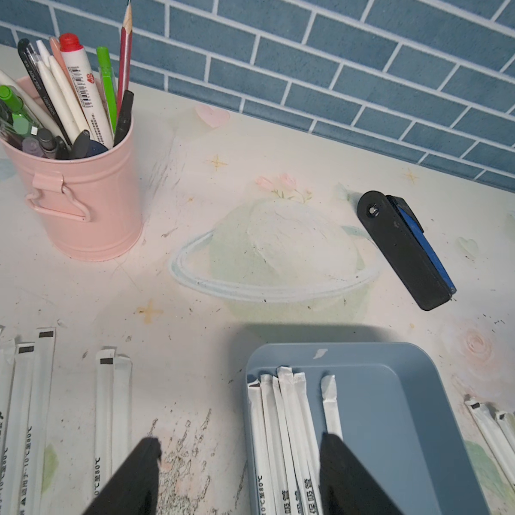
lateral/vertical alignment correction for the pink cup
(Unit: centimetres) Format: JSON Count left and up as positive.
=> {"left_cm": 11.6, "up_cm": 4.1}
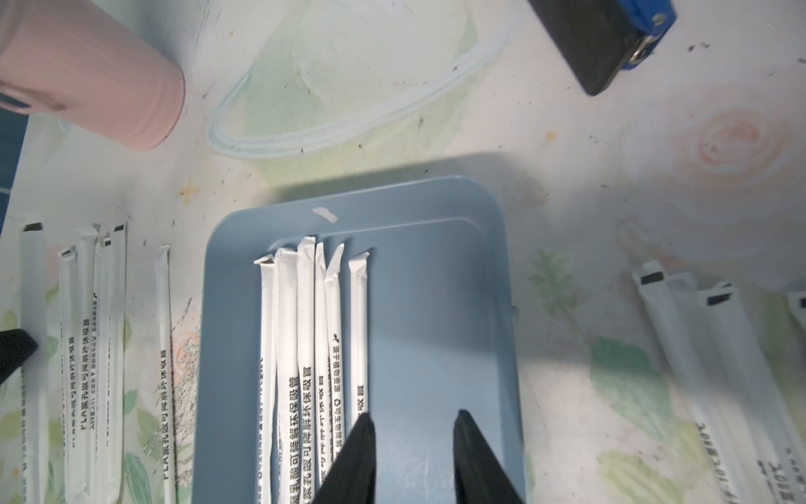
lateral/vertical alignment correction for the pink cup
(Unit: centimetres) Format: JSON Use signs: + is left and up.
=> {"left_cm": 24.1, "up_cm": 11.2}
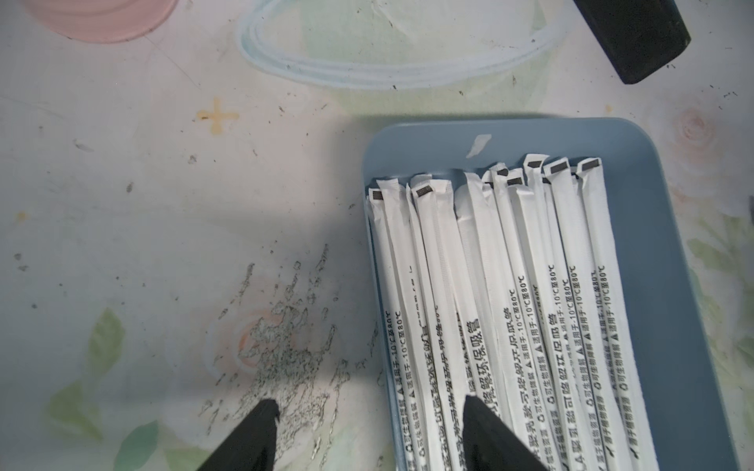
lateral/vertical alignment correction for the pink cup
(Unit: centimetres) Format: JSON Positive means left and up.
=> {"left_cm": 15.6, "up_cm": 12.9}
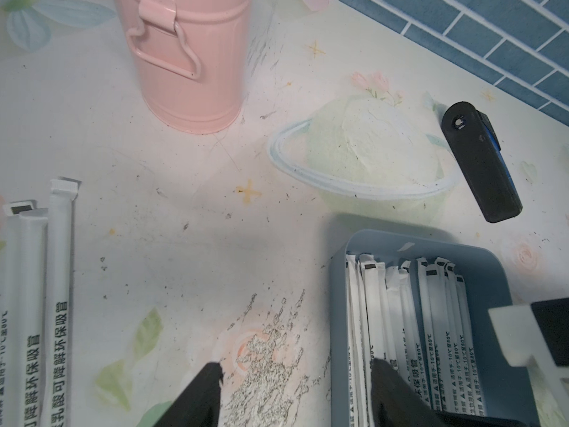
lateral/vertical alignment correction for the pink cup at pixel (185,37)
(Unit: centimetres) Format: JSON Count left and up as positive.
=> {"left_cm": 6.8, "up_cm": 11.9}
